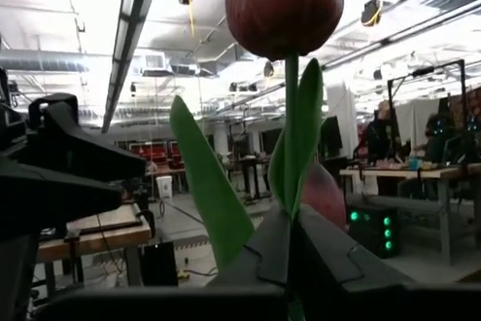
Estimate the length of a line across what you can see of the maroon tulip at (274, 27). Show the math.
Physical size ≈ 3.5 cm
Opposite edges: (228, 27), (335, 27)
Size in pixels = 335 - 228 = 107 px
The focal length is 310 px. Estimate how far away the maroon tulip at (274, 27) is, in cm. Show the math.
Distance from the camera = focal length * physical size / size in pixels = 310 * 3.5 / 107 = 10.1 cm
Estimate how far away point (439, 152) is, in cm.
303.0
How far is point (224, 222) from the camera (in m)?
0.115
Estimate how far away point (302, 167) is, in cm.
10.1
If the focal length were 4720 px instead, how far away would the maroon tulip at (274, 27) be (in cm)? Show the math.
Distance from the camera = focal length * physical size / size in pixels = 4720 * 3.5 / 107 = 154.4 cm
